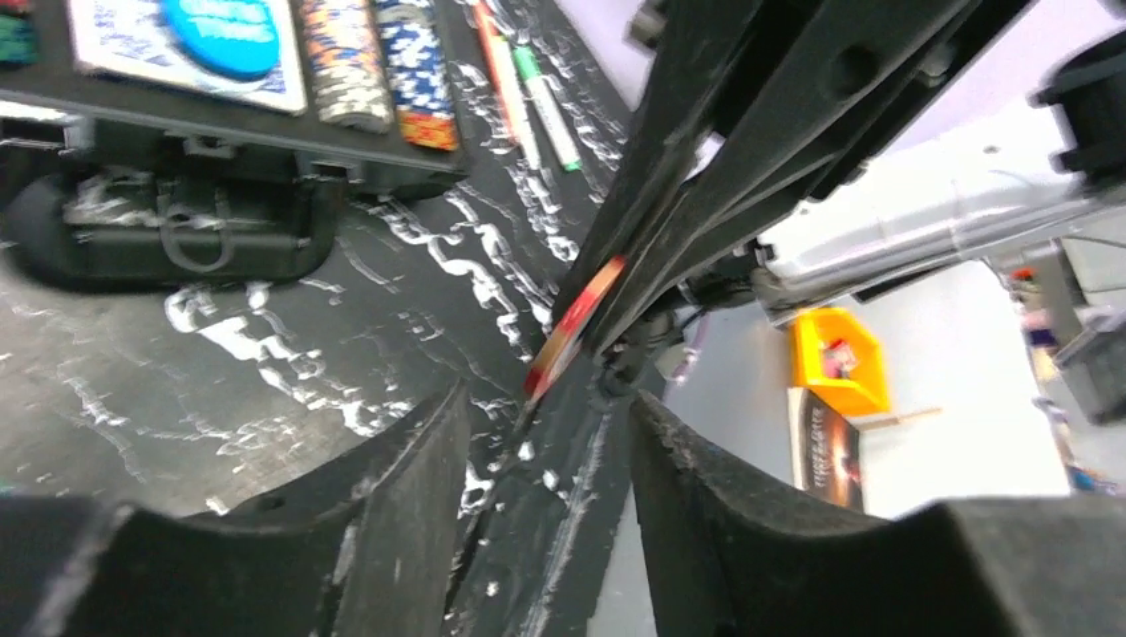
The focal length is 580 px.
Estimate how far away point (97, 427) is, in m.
0.242
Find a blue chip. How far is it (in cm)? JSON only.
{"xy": [225, 29], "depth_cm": 25.3}
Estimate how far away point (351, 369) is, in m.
0.335
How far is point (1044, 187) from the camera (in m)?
0.368
